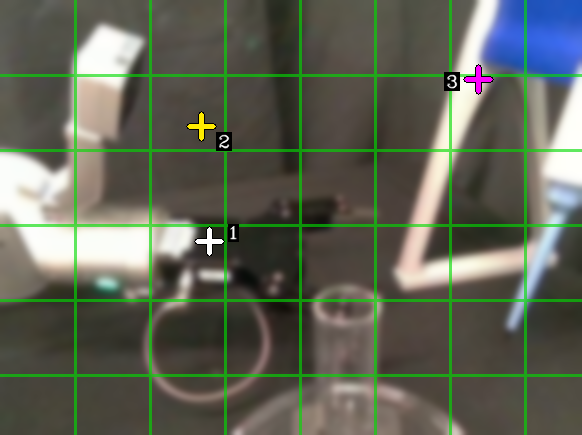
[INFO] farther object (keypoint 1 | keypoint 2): Keypoint 2.
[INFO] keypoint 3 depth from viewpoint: 16.9 in.
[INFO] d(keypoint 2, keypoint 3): 16.5 in.
